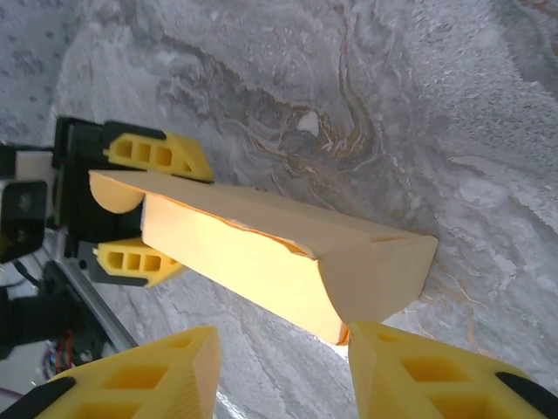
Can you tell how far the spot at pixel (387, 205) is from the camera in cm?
23.0
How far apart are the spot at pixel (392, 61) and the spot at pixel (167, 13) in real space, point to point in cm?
29.9
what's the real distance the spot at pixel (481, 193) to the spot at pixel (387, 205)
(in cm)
5.6
